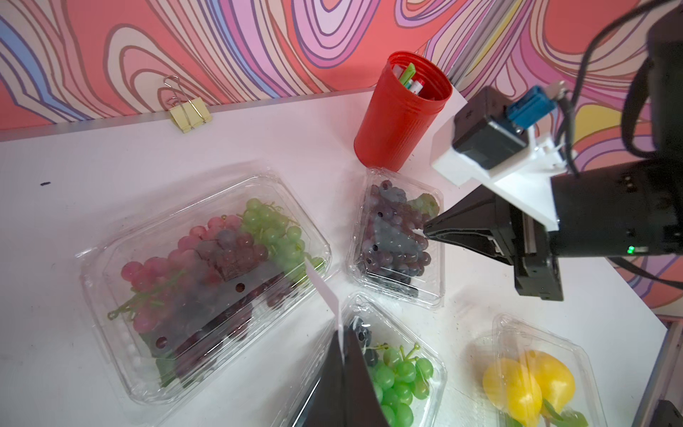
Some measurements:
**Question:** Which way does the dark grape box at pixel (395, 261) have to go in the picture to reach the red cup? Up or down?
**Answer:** up

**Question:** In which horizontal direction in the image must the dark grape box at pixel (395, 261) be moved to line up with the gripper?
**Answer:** left

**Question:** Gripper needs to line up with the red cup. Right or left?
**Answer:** right

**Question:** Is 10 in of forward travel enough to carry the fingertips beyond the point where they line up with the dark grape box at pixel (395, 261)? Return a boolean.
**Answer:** true

